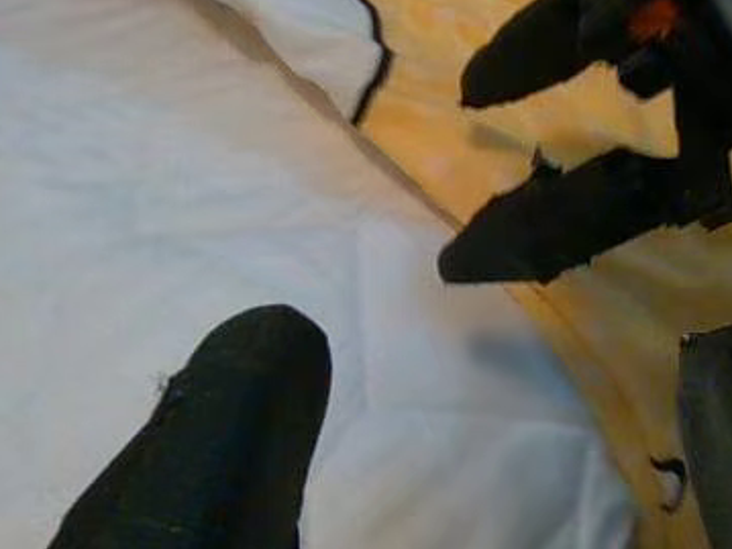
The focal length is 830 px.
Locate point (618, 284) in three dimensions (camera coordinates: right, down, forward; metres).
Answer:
(0.098, 0.004, 0.311)

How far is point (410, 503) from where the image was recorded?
0.27 m

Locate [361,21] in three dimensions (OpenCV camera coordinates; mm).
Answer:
(-1, -108, 354)

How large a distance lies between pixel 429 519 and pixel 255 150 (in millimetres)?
177

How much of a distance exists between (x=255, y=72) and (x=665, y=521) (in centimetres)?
27.7

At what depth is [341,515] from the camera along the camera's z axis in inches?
10.31

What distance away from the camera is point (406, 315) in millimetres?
298

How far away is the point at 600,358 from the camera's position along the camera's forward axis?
30.7 centimetres

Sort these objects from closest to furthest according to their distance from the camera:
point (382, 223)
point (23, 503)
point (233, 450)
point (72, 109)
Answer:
point (233, 450) → point (23, 503) → point (382, 223) → point (72, 109)

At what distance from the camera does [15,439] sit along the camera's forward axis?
27.5cm

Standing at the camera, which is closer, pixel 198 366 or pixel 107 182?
pixel 198 366

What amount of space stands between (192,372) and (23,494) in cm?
20.7

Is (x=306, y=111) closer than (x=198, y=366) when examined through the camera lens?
No

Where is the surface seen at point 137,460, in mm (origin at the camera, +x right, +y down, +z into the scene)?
(-19, 16, 72)

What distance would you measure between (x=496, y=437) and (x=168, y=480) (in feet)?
0.76

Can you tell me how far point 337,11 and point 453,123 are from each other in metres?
0.07

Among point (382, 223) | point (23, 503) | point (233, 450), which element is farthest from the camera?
point (382, 223)

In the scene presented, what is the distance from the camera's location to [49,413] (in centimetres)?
27.9

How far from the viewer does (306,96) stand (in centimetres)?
38.5

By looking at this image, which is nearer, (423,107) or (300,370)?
(300,370)

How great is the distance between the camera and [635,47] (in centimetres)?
20.8

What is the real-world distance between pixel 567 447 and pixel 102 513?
25.6 centimetres

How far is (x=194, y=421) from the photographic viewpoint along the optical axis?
0.247 feet
